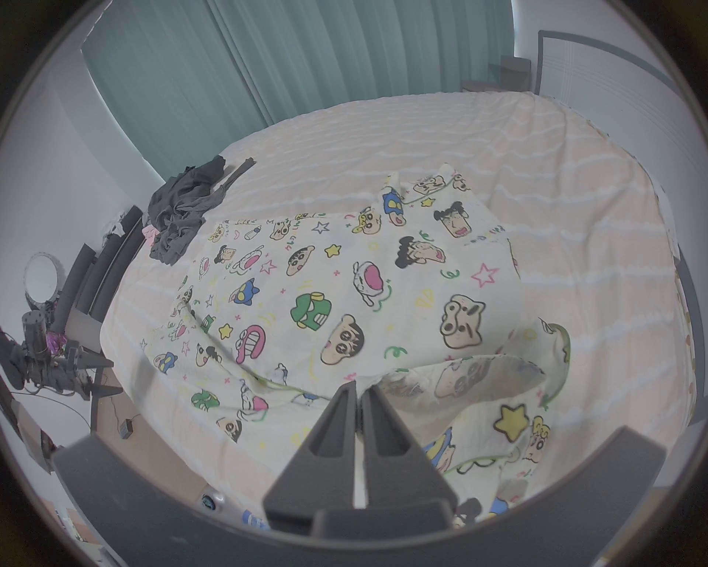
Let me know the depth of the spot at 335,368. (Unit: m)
0.177
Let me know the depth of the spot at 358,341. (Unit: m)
0.187
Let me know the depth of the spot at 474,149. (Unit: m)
0.315
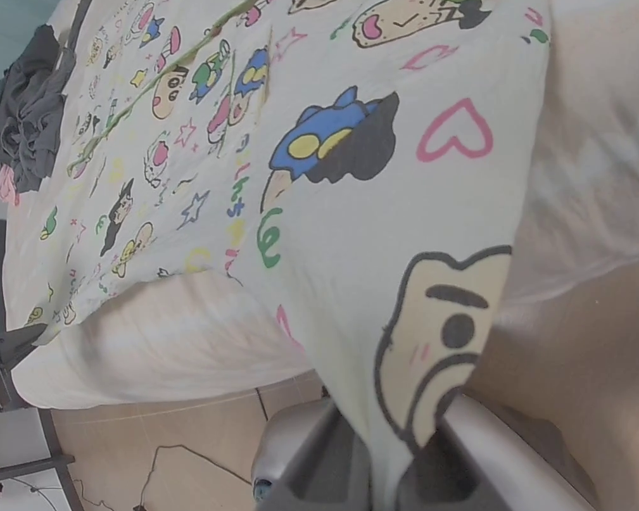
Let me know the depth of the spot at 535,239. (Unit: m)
0.131
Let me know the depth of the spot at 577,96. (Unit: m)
0.105
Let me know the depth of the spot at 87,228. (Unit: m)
0.324
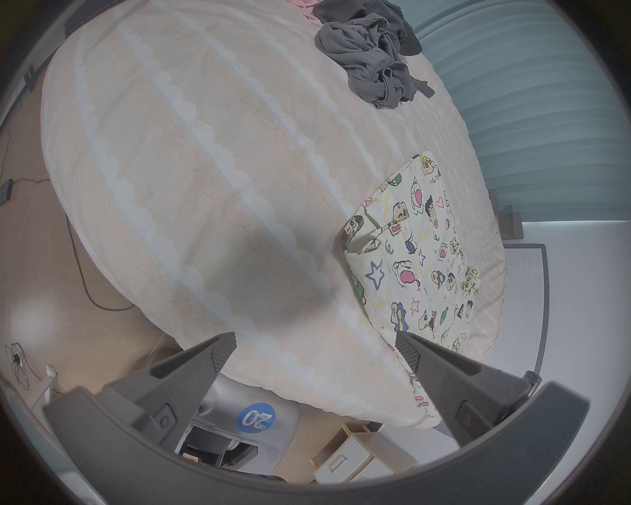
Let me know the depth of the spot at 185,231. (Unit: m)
0.105
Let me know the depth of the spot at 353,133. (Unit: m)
0.189
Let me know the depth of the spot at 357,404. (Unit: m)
0.201
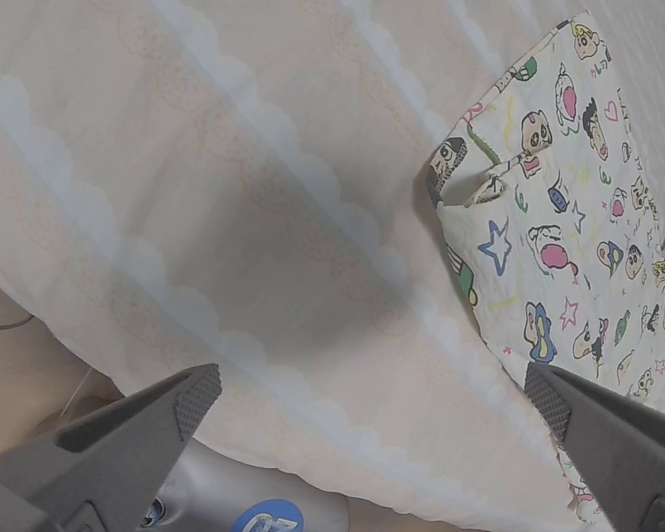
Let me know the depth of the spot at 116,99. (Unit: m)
0.105
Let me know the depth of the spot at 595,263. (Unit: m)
0.249
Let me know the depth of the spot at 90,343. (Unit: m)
0.128
